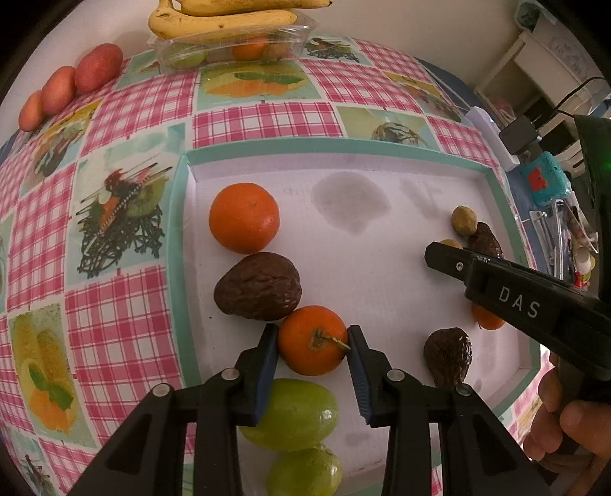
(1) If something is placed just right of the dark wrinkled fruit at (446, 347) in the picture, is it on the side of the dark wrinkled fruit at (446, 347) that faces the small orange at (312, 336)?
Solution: no
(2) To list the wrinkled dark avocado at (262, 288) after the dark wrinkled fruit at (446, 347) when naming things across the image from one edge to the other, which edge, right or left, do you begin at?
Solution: right
